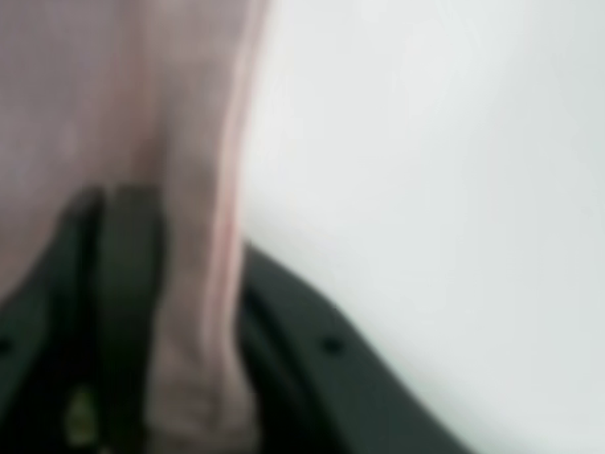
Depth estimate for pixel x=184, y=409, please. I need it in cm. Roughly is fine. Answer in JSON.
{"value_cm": 9}
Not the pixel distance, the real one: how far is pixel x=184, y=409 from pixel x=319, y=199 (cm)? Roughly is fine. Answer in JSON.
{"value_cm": 5}
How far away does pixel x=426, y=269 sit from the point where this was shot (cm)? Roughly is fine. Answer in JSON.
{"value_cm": 12}
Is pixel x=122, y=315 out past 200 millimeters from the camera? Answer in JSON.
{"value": false}
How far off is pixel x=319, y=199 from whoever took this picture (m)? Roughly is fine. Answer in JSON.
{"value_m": 0.12}
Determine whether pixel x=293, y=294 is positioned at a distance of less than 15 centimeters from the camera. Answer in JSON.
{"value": true}
